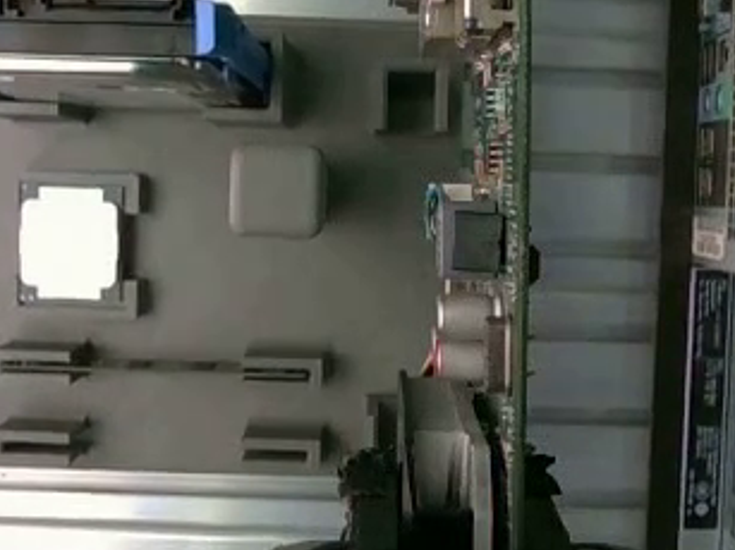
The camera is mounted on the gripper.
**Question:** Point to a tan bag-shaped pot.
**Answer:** This photo doesn't show any tan bag-shaped pot.

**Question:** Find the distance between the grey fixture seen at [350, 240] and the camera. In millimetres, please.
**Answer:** Roughly 438 mm from the viewpoint.

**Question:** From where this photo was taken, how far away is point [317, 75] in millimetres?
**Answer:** Close to 431 mm.

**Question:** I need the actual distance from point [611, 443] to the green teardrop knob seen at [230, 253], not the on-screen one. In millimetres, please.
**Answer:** I can't find the green teardrop knob in this picture.

